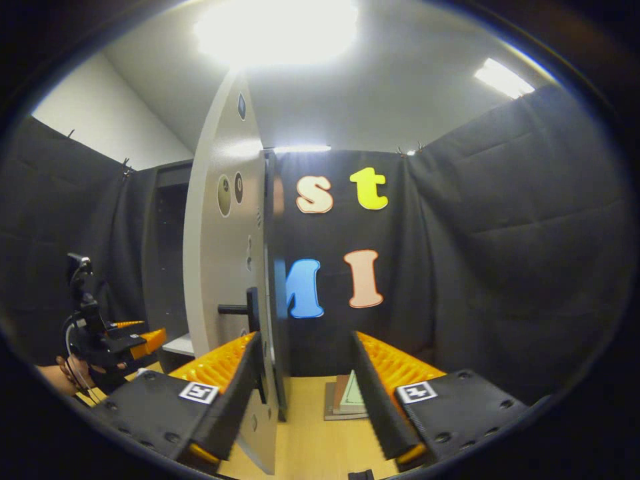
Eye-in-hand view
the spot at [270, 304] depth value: 40.4 centimetres
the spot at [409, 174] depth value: 99.6 centimetres
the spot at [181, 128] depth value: 160.4 centimetres
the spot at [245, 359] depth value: 9.8 centimetres
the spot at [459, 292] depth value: 66.3 centimetres
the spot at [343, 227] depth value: 93.3 centimetres
